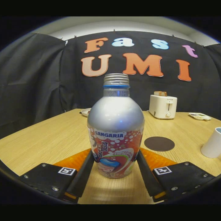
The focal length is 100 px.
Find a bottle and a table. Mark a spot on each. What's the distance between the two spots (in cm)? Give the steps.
Bottle: at (115, 128), depth ≈ 9.7 cm
Table: at (48, 138), depth ≈ 28.6 cm
Gap in the image plane ≈ 23.2 cm
Depth gap = 28.6 − 9.7 = 18.9 cm
Straight-line distance = √(gap in the image plane² + depth gap²) = √(23.2² + 18.9²) = 29.9 cm
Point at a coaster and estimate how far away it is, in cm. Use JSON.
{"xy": [159, 144], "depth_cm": 26.3}
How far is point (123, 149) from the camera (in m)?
0.108
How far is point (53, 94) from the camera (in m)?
0.822
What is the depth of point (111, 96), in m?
0.110
